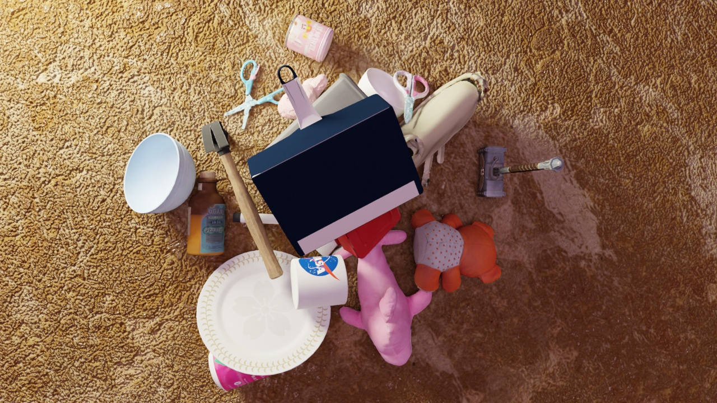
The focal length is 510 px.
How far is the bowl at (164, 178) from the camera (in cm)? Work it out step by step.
Opposite edges: (158, 133), (158, 213)
Actual size across the line of sight ≈ 14.9 cm
Size in pixels = 213 - 133 = 80 px
Depth = focal length · actual size / size in pixels = 510 · 14.9 / 80 = 95.0 cm
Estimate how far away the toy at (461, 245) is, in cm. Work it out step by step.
Opposite edges: (413, 251), (496, 251)
Actual size across the line of sight ≈ 16.0 cm
Size in pixels = 496 - 413 = 83 px
Depth = focal length · actual size / size in pixels = 510 · 16.0 / 83 = 98.3 cm
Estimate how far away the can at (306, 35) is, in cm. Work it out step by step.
Opposite edges: (288, 28), (329, 47)
Actual size across the line of sight ≈ 8.6 cm
Size in pixels = √((329 - 288)² + (47 - 28)²) = 45 px
Depth = focal length · actual size / size in pixels = 510 · 8.6 / 45 = 97.5 cm
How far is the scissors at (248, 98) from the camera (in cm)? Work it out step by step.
Opposite edges: (241, 129), (282, 88)
Actual size across the line of sight ≈ 11.3 cm
Size in pixels = √((282 - 241)² + (129 - 88)²) = 58 px
Depth = focal length · actual size / size in pixels = 510 · 11.3 / 58 = 99.4 cm
